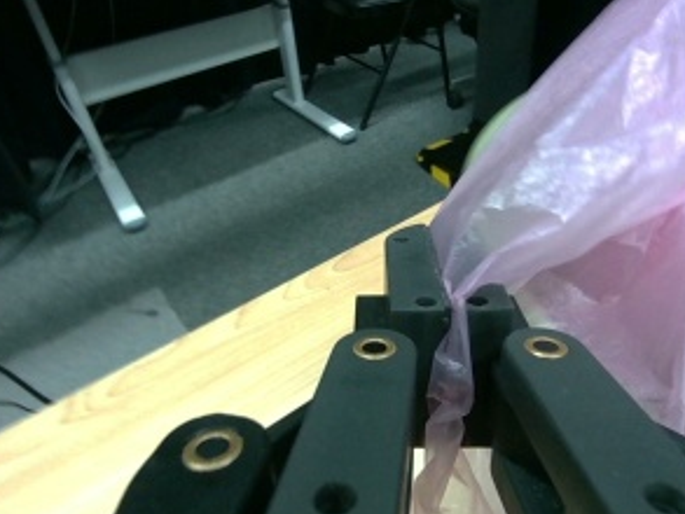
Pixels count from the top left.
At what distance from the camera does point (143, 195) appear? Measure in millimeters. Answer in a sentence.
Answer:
From the viewpoint of this photo, point (143, 195) is 1698 millimeters away.
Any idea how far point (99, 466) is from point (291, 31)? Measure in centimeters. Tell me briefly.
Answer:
Straight-line distance, point (99, 466) to point (291, 31): 183.9 centimeters.
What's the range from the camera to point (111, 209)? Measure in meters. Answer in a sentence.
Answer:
Measured from the camera, point (111, 209) is 1.653 meters away.
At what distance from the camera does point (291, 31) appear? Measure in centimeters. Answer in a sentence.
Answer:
The z-distance from the camera to point (291, 31) is 188.5 centimeters.
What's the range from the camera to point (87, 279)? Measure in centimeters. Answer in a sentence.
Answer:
Point (87, 279) is at a depth of 142.7 centimeters.
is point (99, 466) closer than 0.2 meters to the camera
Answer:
No.
